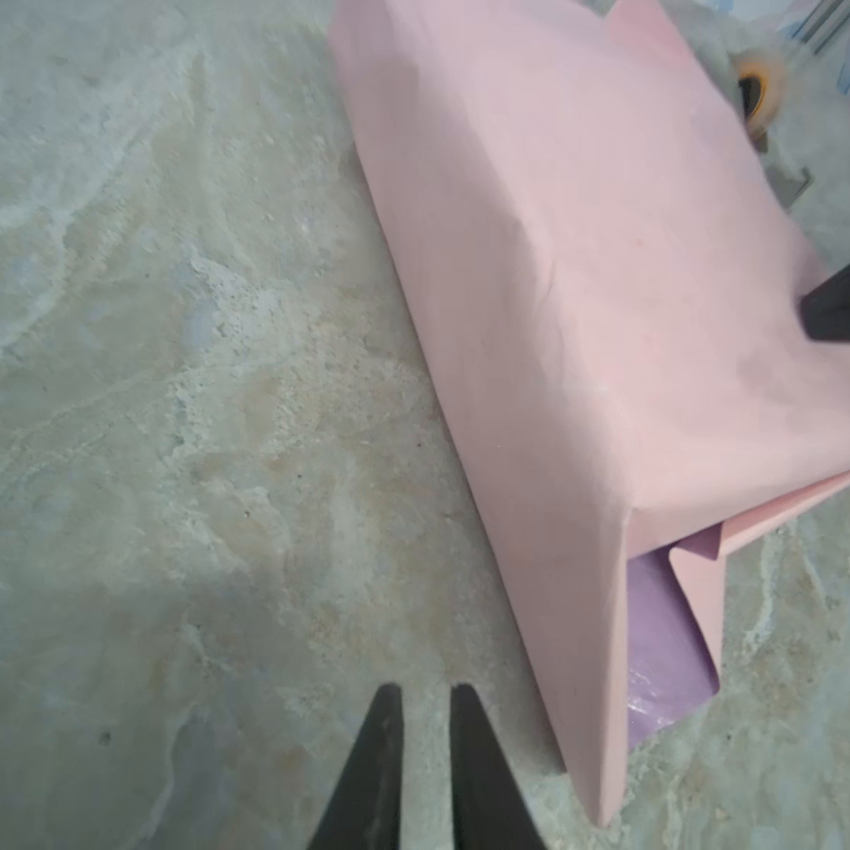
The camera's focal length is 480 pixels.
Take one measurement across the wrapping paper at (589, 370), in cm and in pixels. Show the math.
Actual size ≈ 11.9 cm
Edge pixels: (447, 420), (797, 299)
Size in the image = √((797 − 447)² + (420 − 299)²) = 370 px
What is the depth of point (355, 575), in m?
0.152
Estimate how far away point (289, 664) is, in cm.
13.7
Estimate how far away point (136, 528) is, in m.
0.136
